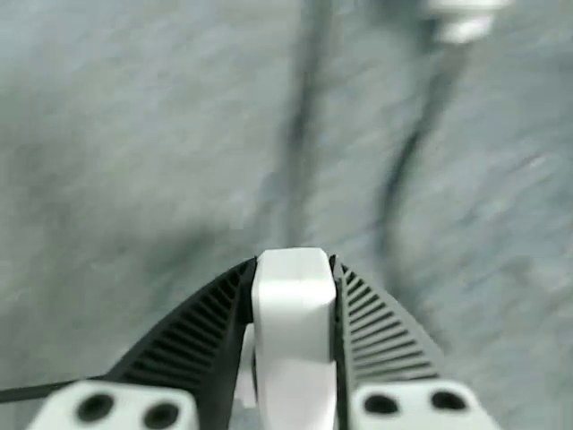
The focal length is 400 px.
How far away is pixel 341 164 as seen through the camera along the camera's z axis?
0.15m

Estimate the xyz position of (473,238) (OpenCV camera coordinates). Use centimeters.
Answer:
(6.9, 0.9, 15.0)

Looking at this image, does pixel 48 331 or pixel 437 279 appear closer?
pixel 437 279

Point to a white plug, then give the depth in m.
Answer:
(291, 309), 0.107 m

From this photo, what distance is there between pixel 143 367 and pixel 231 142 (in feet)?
0.31

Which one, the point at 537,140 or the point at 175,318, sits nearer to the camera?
the point at 175,318

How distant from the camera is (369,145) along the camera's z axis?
149 millimetres

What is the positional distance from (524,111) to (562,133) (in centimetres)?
1.5

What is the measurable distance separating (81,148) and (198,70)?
0.197ft

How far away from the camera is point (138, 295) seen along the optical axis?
0.18 metres

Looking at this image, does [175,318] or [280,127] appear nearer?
[175,318]

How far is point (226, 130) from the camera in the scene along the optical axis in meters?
0.16

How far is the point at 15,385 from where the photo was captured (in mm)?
202

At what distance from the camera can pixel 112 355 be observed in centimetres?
18.8

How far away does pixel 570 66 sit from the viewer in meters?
0.13

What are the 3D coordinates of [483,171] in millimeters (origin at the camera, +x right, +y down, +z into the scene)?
(70, -16, 145)

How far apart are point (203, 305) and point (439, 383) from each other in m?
0.06

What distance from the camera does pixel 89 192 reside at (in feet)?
0.56
